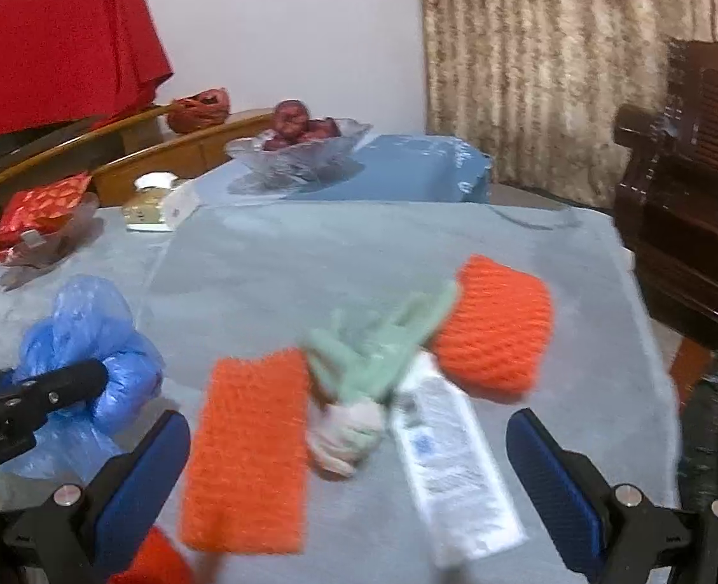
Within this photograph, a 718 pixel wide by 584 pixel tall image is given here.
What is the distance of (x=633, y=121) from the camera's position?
0.854 metres

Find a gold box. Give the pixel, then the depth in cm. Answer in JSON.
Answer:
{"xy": [151, 204], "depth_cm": 54.1}

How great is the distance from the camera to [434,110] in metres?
2.333

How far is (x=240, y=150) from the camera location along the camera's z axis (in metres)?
0.640

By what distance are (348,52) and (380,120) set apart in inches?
18.43

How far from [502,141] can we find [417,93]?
645mm

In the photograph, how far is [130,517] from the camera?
6.4 cm

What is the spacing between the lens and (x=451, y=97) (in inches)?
85.81

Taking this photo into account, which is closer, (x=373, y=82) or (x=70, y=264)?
(x=70, y=264)

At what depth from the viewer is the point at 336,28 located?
174.1 centimetres

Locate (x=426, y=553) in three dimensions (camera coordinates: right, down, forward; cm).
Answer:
(3.3, 12.2, 15.2)

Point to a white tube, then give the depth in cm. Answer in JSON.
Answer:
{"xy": [449, 463], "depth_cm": 19.0}

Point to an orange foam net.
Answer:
(246,451)

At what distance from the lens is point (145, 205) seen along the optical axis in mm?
546

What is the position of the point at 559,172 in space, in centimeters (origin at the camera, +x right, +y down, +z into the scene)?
(109.6, -66.1, 186.2)

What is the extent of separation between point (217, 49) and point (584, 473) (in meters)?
1.902

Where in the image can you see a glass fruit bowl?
(297,151)

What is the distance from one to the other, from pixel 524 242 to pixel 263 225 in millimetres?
325

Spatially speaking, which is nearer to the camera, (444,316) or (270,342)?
(444,316)

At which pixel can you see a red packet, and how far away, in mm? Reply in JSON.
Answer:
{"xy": [35, 221], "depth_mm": 486}

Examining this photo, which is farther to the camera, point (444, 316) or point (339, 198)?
point (339, 198)

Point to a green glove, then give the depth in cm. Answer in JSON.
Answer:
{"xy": [380, 349], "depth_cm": 22.0}

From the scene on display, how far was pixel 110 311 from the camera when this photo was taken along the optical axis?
18.1 centimetres
